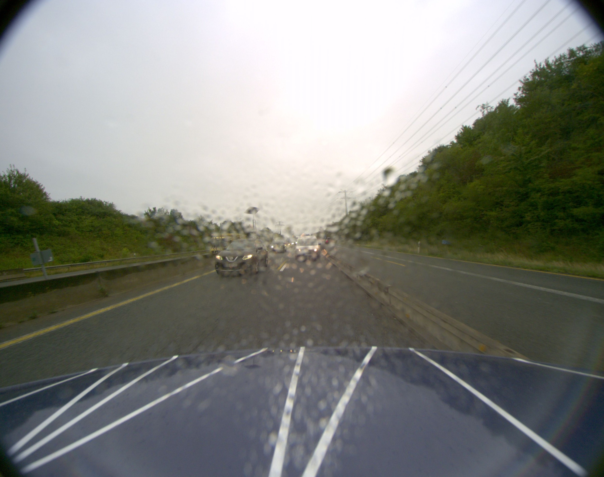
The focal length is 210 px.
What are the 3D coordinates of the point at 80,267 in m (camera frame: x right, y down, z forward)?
(-24.53, 2.98, 23.38)

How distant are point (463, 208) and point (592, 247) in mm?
7849

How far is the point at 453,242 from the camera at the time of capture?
58.2ft

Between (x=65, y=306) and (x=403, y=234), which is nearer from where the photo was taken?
(x=65, y=306)

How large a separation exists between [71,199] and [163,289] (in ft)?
146

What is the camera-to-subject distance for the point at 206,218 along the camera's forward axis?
69367 millimetres

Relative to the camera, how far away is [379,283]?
7.61 m

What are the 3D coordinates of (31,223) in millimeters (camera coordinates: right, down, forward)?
(-31315, -2032, 24455)

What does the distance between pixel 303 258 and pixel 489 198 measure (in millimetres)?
13884

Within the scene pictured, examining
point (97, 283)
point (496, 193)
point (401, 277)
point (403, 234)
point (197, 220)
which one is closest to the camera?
point (97, 283)

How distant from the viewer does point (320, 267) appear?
1234 centimetres

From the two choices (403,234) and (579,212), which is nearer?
(579,212)

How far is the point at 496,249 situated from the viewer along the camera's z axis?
517 inches

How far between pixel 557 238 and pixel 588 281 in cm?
543

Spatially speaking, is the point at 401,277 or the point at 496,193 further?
the point at 496,193

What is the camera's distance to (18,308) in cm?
451

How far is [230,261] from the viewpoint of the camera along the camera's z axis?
29.7 feet

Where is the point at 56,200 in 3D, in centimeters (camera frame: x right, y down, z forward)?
(-3818, -615, 3276)

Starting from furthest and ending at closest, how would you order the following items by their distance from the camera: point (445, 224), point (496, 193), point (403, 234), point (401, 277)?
point (403, 234)
point (445, 224)
point (496, 193)
point (401, 277)

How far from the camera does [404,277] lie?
27.8ft

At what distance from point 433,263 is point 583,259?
5.39 metres

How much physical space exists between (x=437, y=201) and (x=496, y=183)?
5996 millimetres

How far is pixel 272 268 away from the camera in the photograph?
12.5 m
